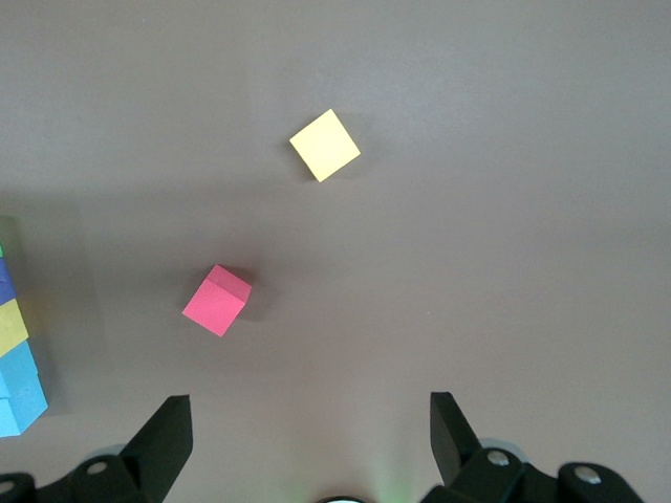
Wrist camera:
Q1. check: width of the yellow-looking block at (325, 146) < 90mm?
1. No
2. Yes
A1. 2. Yes

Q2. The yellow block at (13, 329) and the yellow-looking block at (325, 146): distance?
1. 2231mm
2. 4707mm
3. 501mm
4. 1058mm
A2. 3. 501mm

